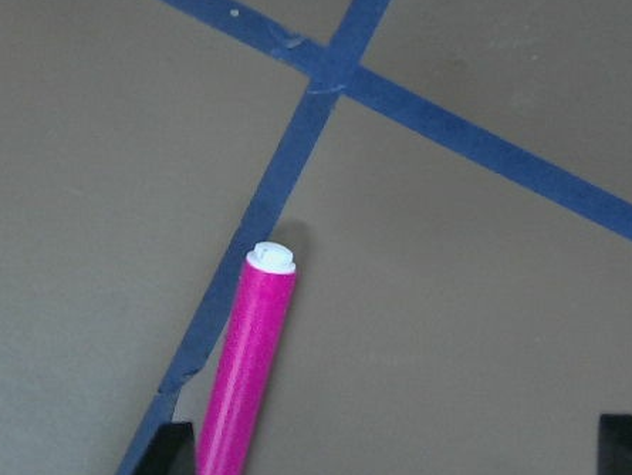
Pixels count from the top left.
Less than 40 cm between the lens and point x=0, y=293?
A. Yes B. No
A
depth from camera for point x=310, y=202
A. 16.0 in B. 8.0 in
B
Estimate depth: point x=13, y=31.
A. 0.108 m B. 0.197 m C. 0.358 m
B
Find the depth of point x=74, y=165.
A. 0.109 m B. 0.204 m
B
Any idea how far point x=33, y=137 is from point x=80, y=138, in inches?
0.6 in
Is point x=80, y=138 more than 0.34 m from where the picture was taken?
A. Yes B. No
B
